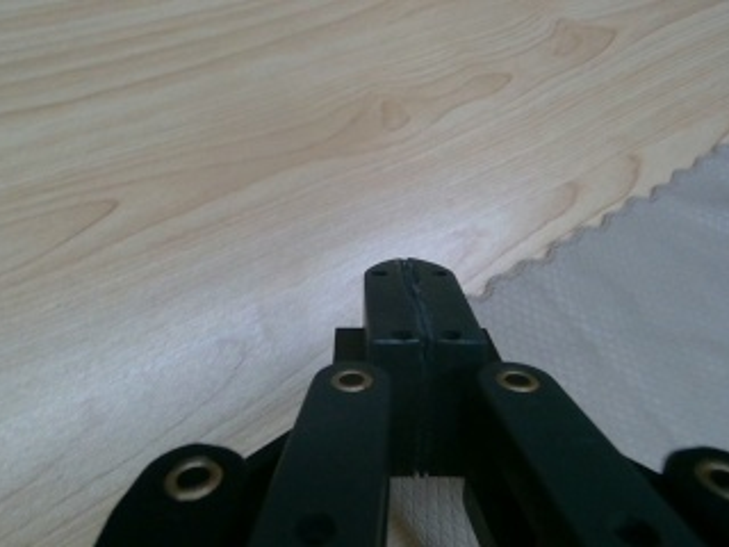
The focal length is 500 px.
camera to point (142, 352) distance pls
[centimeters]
Around 14.1cm
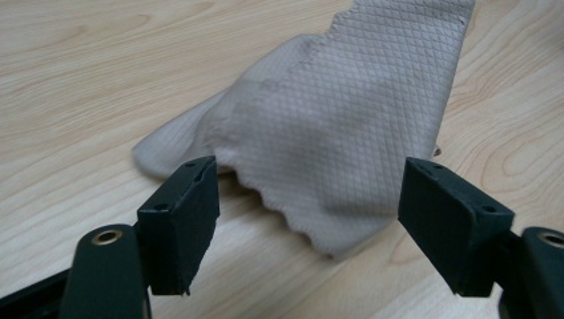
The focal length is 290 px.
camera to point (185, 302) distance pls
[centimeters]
Around 11.1cm
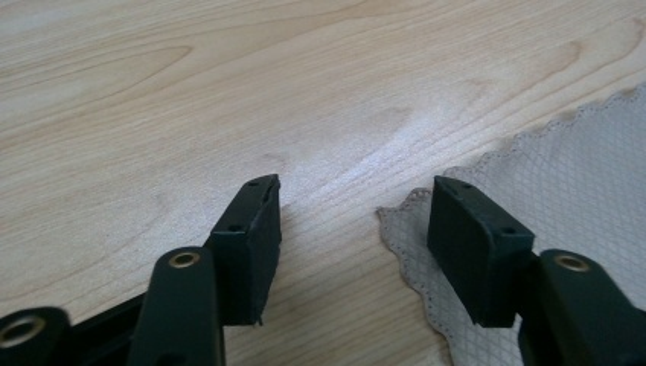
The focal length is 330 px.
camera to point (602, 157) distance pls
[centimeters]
Around 12.1cm
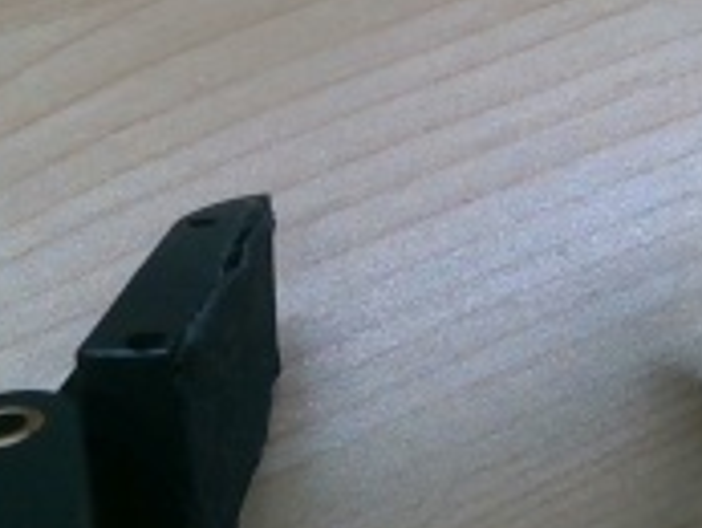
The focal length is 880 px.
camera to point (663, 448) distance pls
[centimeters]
Around 10.3cm
